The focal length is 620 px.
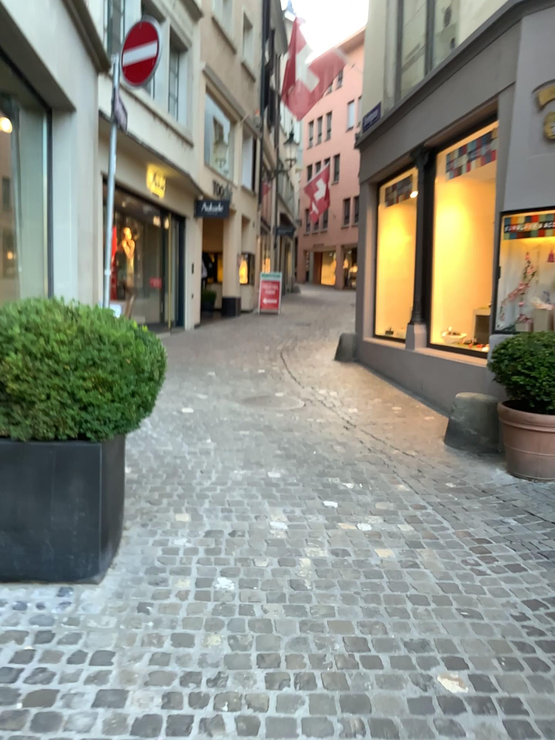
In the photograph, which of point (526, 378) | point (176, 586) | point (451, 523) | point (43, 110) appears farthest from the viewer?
point (43, 110)

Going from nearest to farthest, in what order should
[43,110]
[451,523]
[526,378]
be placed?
[451,523] < [526,378] < [43,110]

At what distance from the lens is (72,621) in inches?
89.2

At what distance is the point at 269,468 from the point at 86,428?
6.28ft

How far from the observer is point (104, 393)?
2449 millimetres

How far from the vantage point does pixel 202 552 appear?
2.88 meters

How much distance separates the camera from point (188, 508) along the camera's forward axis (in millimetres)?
3391

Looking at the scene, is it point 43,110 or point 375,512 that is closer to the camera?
point 375,512

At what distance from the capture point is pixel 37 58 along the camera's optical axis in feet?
12.5

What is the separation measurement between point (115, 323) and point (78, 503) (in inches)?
30.1

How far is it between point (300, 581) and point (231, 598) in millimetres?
331

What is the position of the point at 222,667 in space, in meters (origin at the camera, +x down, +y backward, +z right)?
(1.01, -2.04, -0.18)

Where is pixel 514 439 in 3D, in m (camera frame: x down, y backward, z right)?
(0.53, -4.22, 1.62)

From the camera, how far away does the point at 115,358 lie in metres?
2.47

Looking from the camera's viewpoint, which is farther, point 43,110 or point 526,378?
point 43,110

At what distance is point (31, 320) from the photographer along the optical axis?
8.14ft

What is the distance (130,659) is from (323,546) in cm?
119

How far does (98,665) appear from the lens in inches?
79.9

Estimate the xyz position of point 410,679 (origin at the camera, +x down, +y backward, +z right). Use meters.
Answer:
(1.05, -2.05, 0.44)

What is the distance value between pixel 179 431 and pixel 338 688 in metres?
3.10

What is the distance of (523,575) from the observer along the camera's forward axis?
283 cm

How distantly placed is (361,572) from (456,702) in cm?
85
